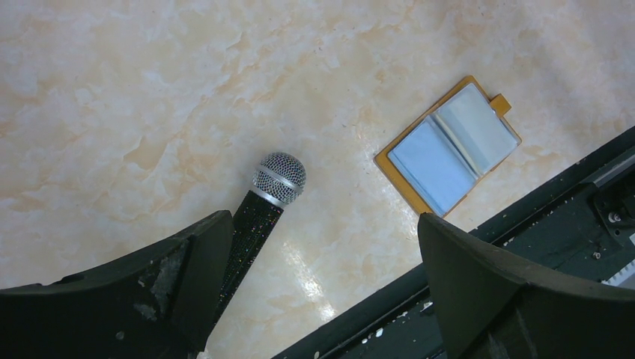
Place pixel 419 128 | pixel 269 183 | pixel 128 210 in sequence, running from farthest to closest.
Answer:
pixel 419 128 → pixel 128 210 → pixel 269 183

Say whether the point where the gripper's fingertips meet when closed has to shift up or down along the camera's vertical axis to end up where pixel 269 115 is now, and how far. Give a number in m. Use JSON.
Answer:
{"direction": "up", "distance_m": 0.087}

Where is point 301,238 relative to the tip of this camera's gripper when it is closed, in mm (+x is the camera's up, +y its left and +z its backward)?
(-43, 23, -193)

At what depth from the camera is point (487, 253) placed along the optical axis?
0.309 feet

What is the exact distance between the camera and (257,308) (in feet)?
1.086

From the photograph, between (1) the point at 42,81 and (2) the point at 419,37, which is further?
(2) the point at 419,37

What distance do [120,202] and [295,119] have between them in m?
0.191

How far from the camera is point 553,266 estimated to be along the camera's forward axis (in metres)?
0.390

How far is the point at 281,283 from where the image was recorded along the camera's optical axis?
33.7cm

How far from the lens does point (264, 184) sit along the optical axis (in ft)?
0.960

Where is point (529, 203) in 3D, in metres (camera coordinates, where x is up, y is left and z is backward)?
(-0.030, -0.256, -0.397)

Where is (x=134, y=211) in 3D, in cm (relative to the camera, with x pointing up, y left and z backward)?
(-3.1, 18.4, -31.4)

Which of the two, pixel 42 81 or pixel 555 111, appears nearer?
pixel 42 81

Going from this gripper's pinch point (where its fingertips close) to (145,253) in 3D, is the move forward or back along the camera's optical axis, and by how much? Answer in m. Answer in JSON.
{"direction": "back", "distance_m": 0.056}

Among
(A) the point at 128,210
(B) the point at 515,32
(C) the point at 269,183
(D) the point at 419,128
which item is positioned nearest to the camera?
(C) the point at 269,183

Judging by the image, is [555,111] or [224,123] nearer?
[224,123]

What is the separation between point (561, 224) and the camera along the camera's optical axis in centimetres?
39.8

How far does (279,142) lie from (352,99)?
0.094 metres

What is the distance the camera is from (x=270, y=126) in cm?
34.1

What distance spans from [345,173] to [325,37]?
0.152m

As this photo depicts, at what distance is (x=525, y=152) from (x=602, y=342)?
1.321 ft

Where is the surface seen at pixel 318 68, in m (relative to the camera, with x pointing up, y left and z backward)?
(0.121, 0.005, -0.352)

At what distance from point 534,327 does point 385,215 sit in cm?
29.5

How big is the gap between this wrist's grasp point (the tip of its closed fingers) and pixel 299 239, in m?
0.199

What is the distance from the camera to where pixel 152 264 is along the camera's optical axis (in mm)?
84

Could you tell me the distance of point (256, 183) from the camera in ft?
0.974

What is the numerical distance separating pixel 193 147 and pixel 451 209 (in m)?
0.288
